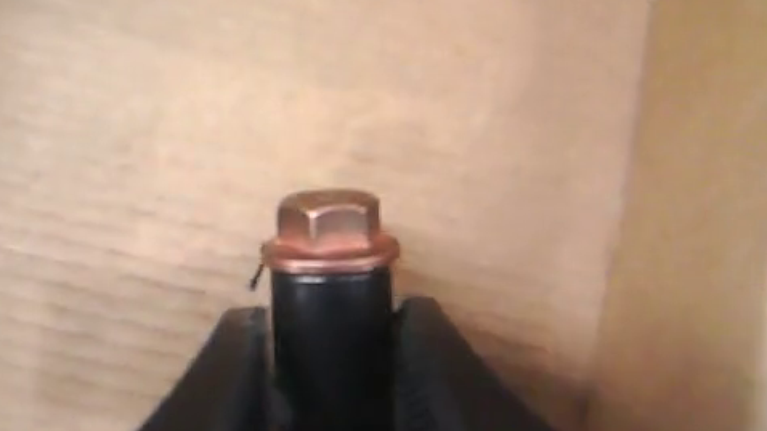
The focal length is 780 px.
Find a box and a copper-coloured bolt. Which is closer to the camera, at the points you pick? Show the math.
Box: pixel (117, 15), depth ≈ 14.3 cm
Copper-coloured bolt: pixel (328, 228), depth ≈ 10.5 cm
Compare the depths: 10.5 < 14.3
Closer: copper-coloured bolt
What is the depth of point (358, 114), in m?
0.144
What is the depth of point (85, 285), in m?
0.137
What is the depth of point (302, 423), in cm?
10.5
